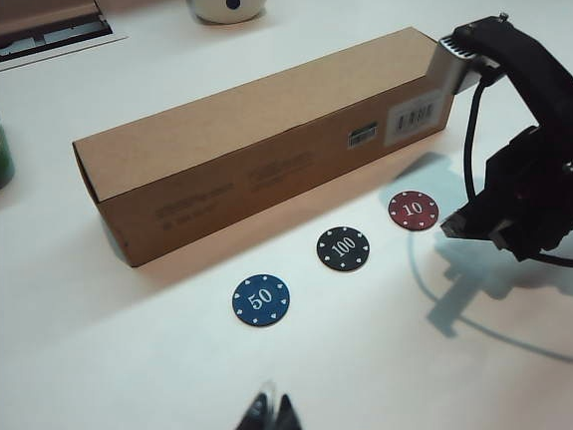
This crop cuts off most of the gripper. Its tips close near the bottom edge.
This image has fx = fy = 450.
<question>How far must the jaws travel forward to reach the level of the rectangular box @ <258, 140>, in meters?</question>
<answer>It's 0.227 meters.</answer>
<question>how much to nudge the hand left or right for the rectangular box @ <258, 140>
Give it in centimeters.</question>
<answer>3.1 centimeters left, roughly.</answer>
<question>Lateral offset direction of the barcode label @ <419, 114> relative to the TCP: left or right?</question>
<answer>For the barcode label @ <419, 114>, it's right.</answer>
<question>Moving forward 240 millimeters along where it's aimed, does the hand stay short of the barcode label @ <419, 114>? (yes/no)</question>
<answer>Yes.</answer>
